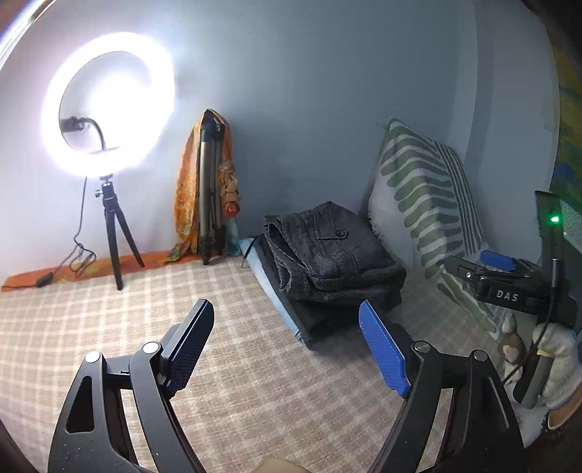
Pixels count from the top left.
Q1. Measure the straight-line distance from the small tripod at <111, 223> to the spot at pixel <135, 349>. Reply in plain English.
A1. About 22.9 cm apart.

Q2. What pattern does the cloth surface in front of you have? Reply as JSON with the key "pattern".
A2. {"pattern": "checked"}

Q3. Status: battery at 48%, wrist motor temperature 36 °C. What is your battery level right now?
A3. My battery is at 48%.

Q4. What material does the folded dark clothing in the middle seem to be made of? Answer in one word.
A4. Denim

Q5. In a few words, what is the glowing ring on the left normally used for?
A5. Lighting photos or videos

